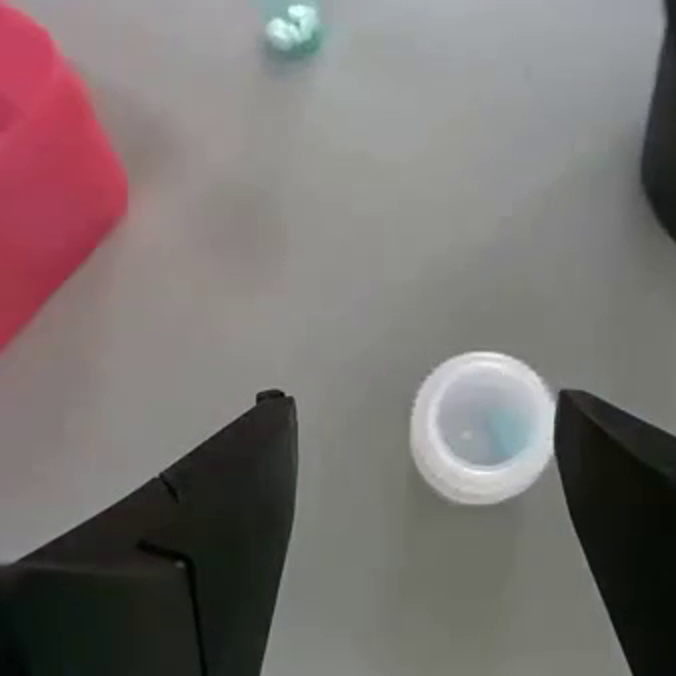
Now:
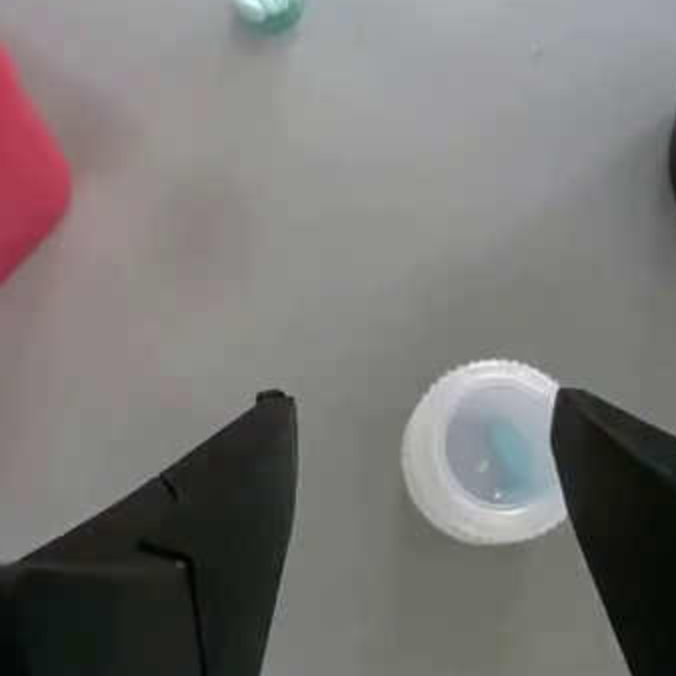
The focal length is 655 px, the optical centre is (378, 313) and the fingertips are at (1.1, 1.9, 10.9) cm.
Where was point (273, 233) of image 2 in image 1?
[296, 233]
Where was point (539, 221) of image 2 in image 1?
[522, 218]
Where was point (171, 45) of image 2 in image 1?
[211, 71]
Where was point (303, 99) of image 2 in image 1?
[323, 115]
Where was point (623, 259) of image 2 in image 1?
[596, 249]
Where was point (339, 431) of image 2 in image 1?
[350, 414]
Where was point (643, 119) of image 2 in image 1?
[615, 122]
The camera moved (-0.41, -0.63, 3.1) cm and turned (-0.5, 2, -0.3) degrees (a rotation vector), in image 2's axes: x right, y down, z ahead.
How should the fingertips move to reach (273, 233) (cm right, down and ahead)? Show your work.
In image 1: (296, 233)
Lens distortion: small
Corrected for the turn = (296, 233) rotated by (0.5, -2, 0.3) degrees = (273, 226)
Parallax in y = 226 - 233 = -7 px, too small to triangulate
Depth: about 19.0 cm
Right of the camera = (x - centre x) * depth / focal length = (273 - 378) * 19.0 / 655 = -3.0 cm
Down from the camera = (y - centre y) * depth / focal length = (233 - 313) * 19.0 / 655 = -2.3 cm
Offset = (right, down, depth) - fingertips = (-3.0, -2.3, 19.0) - (1.1, 1.9, 10.9) = (-4.1, -4.2, 8.1) cm
Would closing now pinch that exact spot? no
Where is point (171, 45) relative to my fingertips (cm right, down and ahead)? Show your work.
In image 1: (211, 71)
Lens distortion: small
Corrected for the turn = (211, 71) rotated by (0.5, -2, 0.3) degrees = (187, 61)
Parallax in x = 187 - 171 = 16 px
Pixels from centre = 187 - 378 = -191 px
Depth = (focal length * move right - pixels from centre * move ahead) / parallax = (655 * (-0.41) - (-191) * 3.1) / 16 = (-268.55 - (-592.1)) / 16 = 323.55 / 16 = 20.2 cm
Right of the camera = (x - centre x) * depth / focal length = (171 - 378) * 20.2 / 655 = -6.4 cm
Down from the camera = (y - centre y) * depth / focal length = (45 - 313) * 20.2 / 655 = -8.3 cm
Offset = (right, down, depth) - fingertips = (-6.4, -8.3, 20.2) - (1.1, 1.9, 10.9) = (-7.5, -10.2, 9.3) cm
Would closing now pinch that exact spot? no
